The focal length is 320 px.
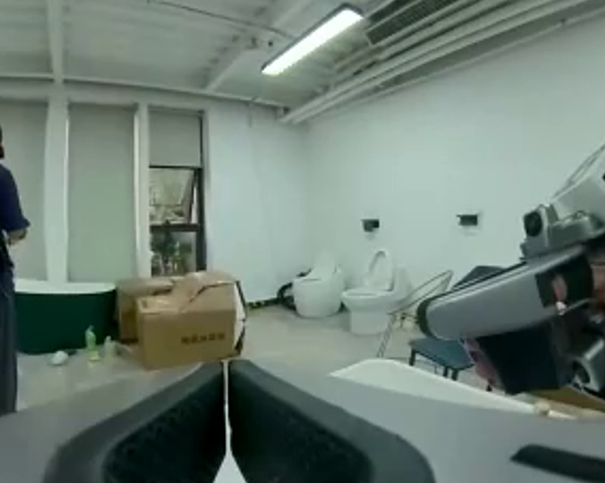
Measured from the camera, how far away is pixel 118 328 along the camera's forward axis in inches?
96.05

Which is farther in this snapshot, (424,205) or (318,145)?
(318,145)

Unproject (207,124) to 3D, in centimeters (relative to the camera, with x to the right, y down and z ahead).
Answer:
(-108.6, -139.2, 350.2)

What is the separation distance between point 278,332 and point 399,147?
2.244 m

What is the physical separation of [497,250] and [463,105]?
1289 mm

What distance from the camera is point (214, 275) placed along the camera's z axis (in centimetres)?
254.0

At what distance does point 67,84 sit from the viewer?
246.8 centimetres

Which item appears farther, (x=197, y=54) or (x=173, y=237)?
(x=173, y=237)

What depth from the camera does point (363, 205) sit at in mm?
3754

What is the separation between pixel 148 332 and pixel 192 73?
9.027 ft

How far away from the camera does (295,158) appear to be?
4.223 m

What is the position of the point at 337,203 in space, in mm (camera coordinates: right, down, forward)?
(444, -472, 4046)

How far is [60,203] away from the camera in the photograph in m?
2.556

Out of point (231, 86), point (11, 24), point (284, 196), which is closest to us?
point (11, 24)

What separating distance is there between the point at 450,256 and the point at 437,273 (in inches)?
8.48

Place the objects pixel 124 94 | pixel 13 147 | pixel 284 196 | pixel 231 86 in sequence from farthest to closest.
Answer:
1. pixel 284 196
2. pixel 231 86
3. pixel 124 94
4. pixel 13 147

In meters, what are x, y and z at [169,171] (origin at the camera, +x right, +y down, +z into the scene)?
(-1.506, -0.803, 3.379)

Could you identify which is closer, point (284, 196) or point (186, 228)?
point (186, 228)

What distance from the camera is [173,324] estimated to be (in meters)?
2.138

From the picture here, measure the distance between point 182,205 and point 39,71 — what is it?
83.33 inches

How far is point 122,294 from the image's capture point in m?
2.419

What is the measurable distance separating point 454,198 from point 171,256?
118.32 inches

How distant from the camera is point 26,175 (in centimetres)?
232.6
